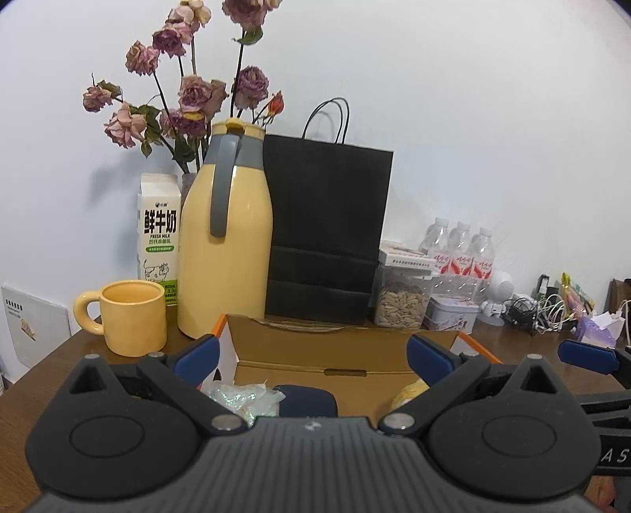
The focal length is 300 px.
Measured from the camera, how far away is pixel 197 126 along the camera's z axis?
39.4 centimetres

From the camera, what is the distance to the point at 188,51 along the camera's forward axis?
51.1 centimetres

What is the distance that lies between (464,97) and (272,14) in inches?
19.74

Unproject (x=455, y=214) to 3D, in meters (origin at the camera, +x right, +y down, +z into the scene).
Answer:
(0.333, -0.117, 0.630)

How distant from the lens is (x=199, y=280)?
373 mm

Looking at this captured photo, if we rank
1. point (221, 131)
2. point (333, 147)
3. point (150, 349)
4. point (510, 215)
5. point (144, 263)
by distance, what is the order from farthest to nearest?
point (510, 215) > point (333, 147) > point (144, 263) > point (221, 131) > point (150, 349)

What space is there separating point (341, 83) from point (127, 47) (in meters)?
0.576

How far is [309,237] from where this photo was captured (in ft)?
1.708

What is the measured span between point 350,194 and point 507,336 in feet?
1.569

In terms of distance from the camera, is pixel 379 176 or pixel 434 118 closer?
pixel 379 176

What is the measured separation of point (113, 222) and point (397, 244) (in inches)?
26.39

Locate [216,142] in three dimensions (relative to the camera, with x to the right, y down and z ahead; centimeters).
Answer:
(-13.3, -16.6, 36.3)

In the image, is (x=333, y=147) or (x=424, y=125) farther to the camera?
(x=424, y=125)

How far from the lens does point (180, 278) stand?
1.284 feet

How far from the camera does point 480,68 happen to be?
21.37 inches

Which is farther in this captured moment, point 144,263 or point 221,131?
point 144,263

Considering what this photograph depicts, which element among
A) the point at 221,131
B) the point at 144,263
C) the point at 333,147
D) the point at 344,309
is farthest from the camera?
the point at 344,309

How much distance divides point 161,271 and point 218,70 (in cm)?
45.7

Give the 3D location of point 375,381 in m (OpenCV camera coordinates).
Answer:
(0.081, 0.154, 0.361)

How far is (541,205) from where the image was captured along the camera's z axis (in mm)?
630

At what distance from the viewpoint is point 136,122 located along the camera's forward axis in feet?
1.180

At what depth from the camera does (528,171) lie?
0.609 meters

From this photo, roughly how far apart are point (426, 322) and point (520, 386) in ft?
1.768
